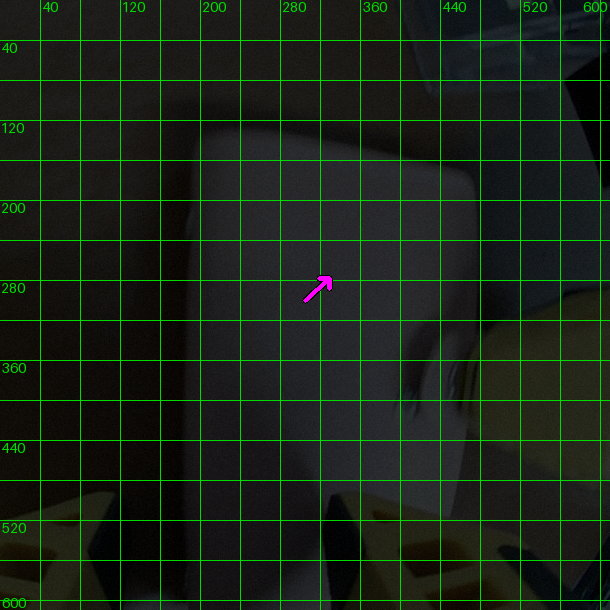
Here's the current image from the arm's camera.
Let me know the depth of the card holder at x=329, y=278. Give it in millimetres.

approx. 96 millimeters

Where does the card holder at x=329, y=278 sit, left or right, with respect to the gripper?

right

